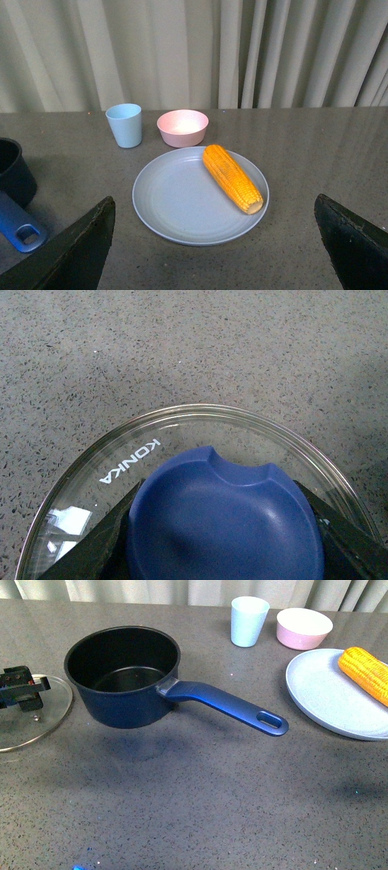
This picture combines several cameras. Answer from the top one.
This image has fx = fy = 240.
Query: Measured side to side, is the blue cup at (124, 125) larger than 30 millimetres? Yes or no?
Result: yes
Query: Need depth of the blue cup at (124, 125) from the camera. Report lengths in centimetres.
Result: approximately 51.2 centimetres
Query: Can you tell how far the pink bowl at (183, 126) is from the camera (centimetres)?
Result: approximately 61.1 centimetres
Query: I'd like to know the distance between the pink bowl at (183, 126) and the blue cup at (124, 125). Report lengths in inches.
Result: approximately 6.1 inches
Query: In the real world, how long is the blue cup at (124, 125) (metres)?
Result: approximately 0.106 metres
